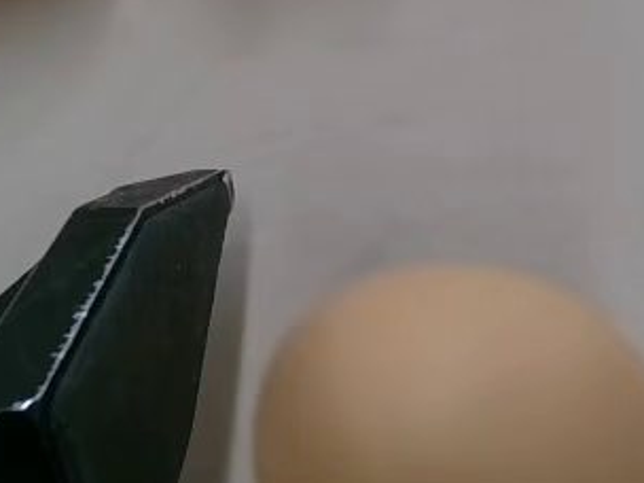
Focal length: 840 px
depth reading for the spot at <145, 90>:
0.12 m
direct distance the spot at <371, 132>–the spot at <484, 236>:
0.02 m
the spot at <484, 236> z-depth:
0.12 m
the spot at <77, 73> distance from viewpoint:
0.12 m
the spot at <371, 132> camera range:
0.12 m
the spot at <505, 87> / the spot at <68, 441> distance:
0.09 m
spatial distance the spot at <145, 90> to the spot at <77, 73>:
0.01 m
